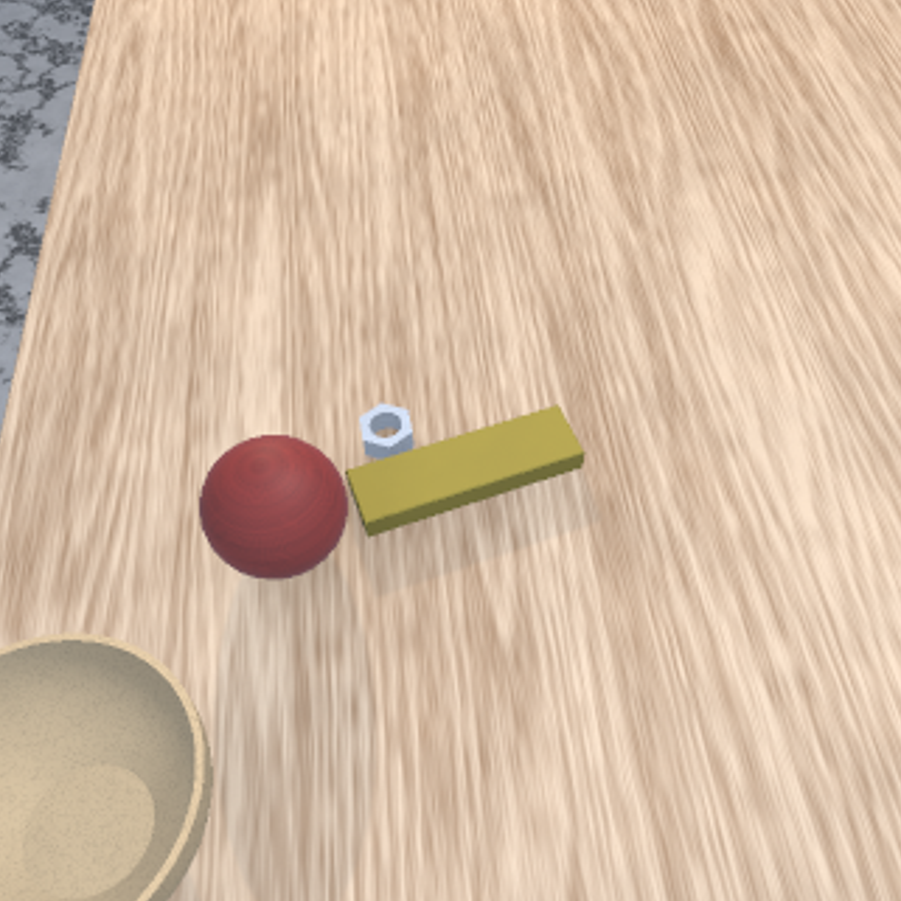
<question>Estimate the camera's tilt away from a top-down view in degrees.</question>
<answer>36°.</answer>
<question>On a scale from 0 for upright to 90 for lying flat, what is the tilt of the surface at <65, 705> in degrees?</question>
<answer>37°.</answer>
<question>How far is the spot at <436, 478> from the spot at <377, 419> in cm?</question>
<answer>5.3 cm.</answer>
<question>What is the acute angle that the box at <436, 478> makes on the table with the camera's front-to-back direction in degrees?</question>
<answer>73°.</answer>
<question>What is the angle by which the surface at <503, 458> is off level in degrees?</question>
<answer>1°.</answer>
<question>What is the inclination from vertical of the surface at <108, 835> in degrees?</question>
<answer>90°.</answer>
